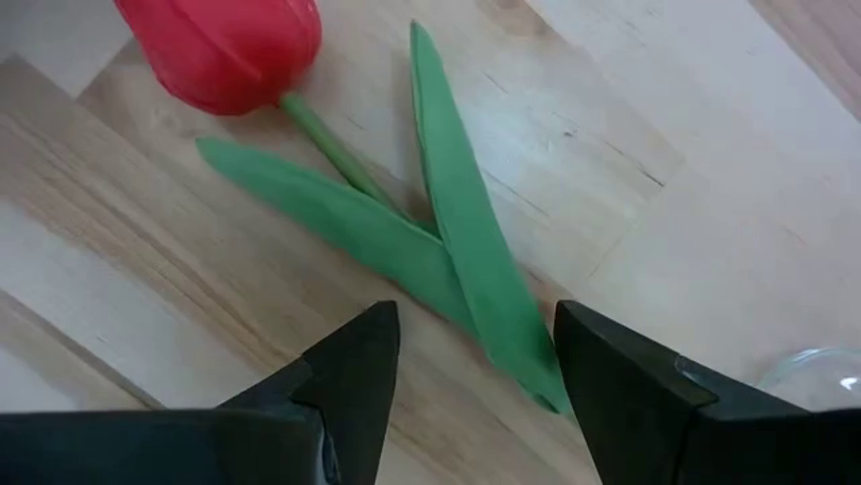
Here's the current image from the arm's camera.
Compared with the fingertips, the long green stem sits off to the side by 4.3 centimeters left.
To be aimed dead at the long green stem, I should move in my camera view up.
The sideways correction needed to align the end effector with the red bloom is 4.8 centimeters left.
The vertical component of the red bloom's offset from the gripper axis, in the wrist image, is 6.3 centimeters up.
